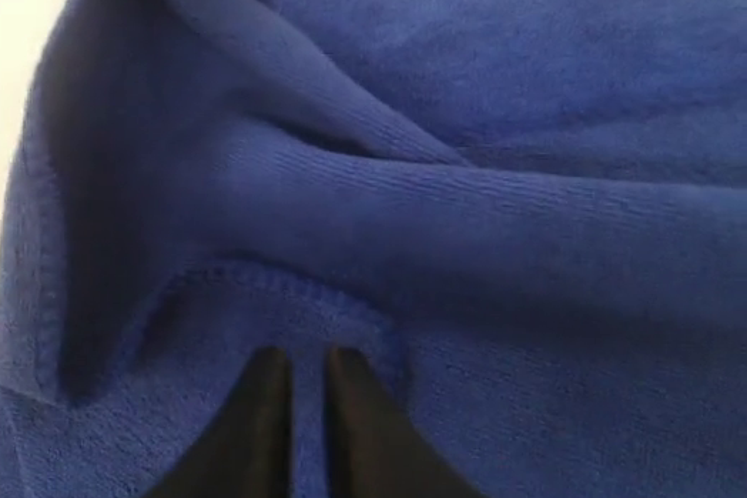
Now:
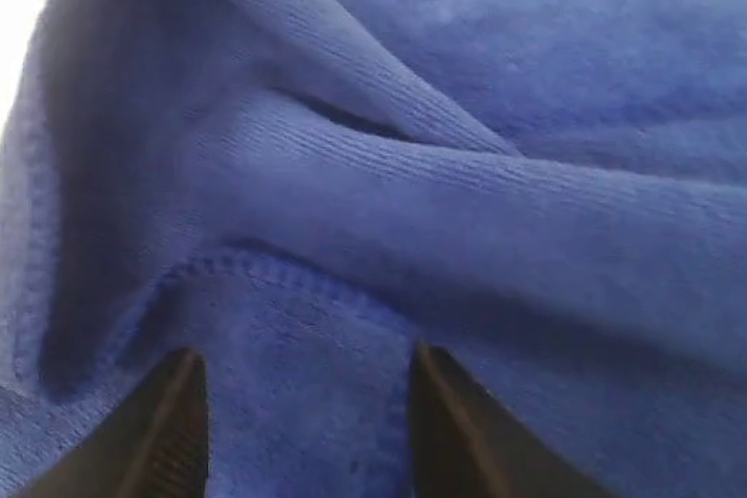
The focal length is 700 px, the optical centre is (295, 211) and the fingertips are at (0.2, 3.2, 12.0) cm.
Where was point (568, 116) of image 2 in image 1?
[511, 124]
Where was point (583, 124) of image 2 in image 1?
[525, 131]
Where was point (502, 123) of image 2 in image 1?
[454, 133]
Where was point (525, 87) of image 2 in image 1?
[472, 100]
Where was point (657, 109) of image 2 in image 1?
[587, 114]
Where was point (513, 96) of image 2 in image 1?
[463, 108]
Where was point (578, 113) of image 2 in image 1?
[519, 121]
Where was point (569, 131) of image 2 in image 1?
[512, 138]
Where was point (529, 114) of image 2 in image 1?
[477, 124]
